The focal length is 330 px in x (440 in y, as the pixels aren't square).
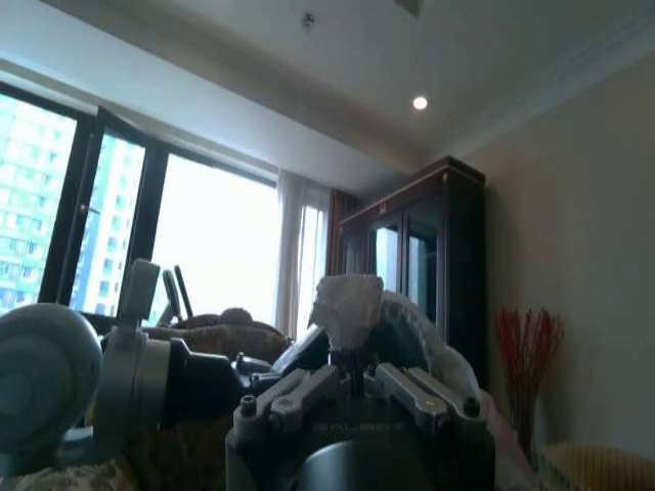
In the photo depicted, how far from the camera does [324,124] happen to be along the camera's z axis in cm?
282.7

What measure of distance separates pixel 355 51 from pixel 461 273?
4.585ft

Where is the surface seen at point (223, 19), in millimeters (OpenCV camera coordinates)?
(-735, -1192, 2258)

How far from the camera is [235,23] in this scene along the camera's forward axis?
7.437 ft

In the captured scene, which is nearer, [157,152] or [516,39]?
[516,39]

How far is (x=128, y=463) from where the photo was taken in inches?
39.36

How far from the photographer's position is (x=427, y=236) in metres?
2.519

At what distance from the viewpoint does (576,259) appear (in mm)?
1973

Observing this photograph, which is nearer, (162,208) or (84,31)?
(84,31)

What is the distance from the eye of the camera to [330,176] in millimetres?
3465

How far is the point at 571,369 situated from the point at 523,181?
0.987 metres

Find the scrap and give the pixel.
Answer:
[348, 304]

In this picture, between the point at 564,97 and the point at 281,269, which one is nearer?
the point at 564,97

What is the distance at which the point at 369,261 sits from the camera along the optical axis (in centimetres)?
312.4

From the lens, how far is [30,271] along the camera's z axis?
2.681 m

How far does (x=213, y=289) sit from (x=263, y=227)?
72.7 centimetres

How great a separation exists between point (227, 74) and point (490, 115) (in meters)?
2.062

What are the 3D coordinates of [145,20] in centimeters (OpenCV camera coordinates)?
(-125.2, -117.3, 222.5)
